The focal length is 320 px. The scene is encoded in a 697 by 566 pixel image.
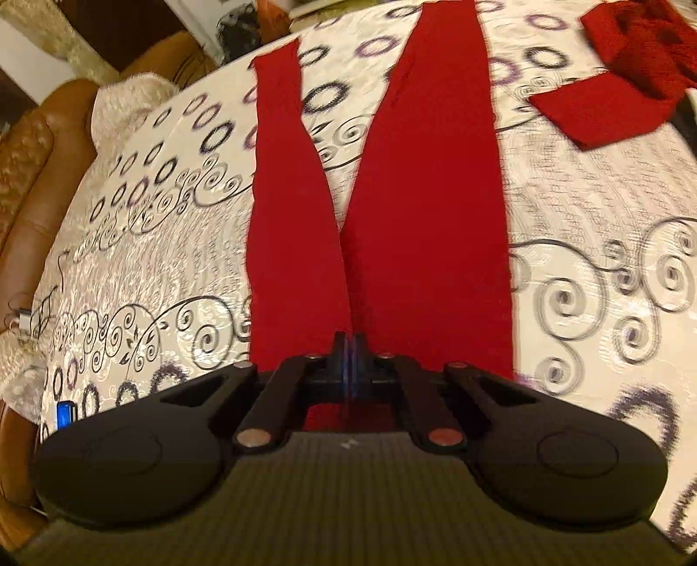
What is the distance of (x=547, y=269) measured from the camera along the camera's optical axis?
6.96 inches

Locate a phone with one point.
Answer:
(65,414)

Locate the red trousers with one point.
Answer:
(418,227)

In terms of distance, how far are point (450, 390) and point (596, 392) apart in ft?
0.439

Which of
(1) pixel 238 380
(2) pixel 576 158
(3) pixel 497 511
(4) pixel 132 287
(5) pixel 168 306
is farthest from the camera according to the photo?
(4) pixel 132 287

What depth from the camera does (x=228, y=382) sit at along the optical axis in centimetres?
7.6

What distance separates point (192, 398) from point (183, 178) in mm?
378

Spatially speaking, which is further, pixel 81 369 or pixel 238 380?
pixel 81 369

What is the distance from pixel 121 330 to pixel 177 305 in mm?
107

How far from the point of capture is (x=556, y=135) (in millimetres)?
211

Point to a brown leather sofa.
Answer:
[31,183]

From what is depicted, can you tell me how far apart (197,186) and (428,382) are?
0.352 meters

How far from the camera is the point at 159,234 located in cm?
33.7

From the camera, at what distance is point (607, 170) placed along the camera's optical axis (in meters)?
0.184

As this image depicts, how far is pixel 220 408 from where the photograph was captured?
0.063 metres

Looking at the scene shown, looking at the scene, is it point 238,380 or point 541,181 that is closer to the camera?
point 238,380

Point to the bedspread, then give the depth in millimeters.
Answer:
[610,209], 173 millimeters

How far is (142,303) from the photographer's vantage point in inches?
11.77

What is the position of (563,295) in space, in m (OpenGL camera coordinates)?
(0.130, -0.017, -0.167)

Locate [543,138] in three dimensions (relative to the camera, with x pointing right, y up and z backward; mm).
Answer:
(156, 105, -214)

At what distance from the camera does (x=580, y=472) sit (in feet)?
0.126
